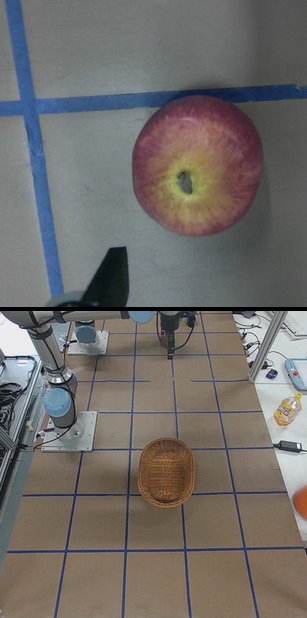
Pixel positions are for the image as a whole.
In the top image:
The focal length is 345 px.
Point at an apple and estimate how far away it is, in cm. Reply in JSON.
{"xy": [197, 166], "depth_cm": 17.5}
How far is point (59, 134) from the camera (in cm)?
22.8
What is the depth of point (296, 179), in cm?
23.6
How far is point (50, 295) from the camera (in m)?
0.250
